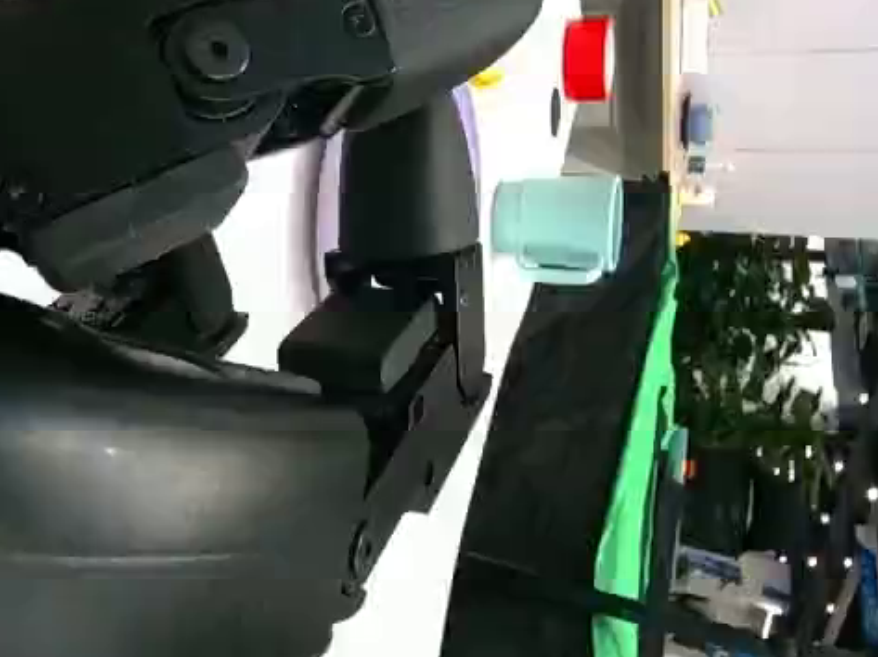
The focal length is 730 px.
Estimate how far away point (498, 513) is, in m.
0.917
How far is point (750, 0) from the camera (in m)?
1.987
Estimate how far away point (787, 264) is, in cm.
393.7
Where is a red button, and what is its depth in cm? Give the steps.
Pixel: (585, 60)
Edge pixels: (587, 17), (587, 103)
Span in the image = 103 − 17 = 86 px
True span ≈ 9.6 cm
Depth = focal length × true span ÷ span in the image = 730 × 9.6 ÷ 86 = 81.5 cm
